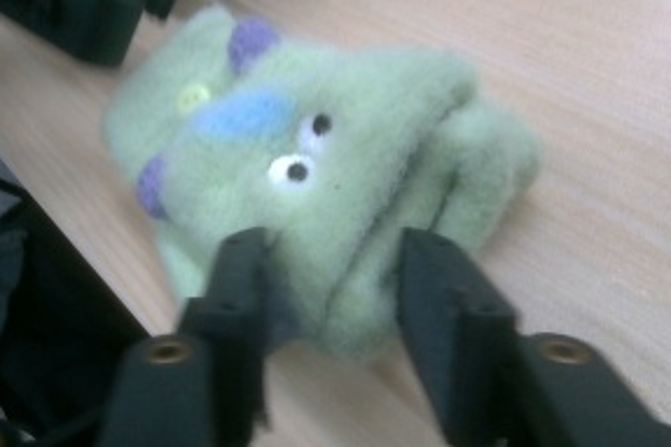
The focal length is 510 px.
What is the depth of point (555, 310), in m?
0.128
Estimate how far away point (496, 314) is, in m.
0.067
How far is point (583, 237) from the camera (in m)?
0.135
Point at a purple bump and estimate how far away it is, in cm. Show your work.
Position in the image: (256, 38)
Edges: (229, 58), (267, 24)
Size in pixels = √((267 − 229)² + (58 − 24)²) = 51 px
Physical size ≈ 1.2 cm
Depth = focal length × physical size ÷ size in pixels = 510 × 1.2 ÷ 51 = 12.0 cm
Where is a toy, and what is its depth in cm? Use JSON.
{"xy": [319, 143], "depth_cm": 9.1}
